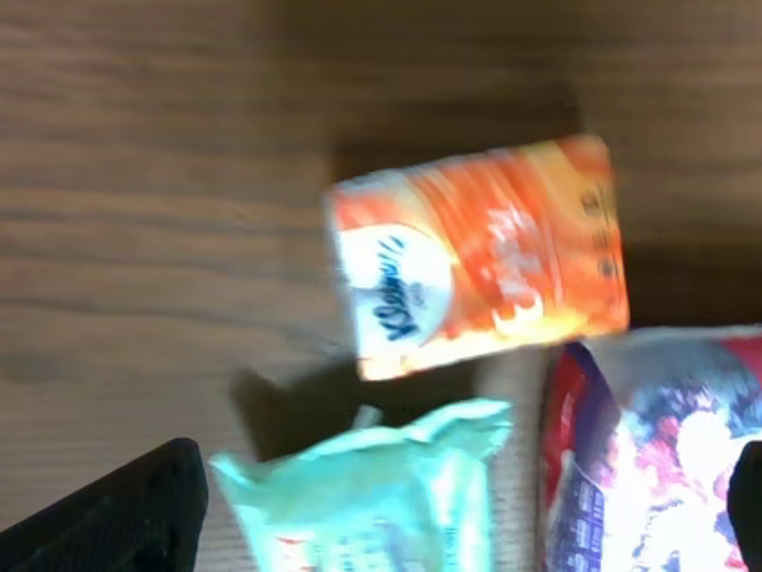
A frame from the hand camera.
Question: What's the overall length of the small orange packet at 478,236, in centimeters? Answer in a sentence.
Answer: The length of the small orange packet at 478,236 is about 7.0 centimeters.

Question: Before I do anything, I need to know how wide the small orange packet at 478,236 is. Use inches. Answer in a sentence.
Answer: The small orange packet at 478,236 is approximately 1.9 inches in width.

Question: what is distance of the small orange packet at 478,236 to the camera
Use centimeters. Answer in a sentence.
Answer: The small orange packet at 478,236 lies at roughly 14.4 centimeters from the camera.

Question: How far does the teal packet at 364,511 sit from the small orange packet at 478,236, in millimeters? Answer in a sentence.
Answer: The estimated distance from the teal packet at 364,511 to the small orange packet at 478,236 is 76 millimeters.

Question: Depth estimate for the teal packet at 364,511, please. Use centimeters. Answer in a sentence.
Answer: The distance between the lens and the teal packet at 364,511 is 14.9 centimeters.

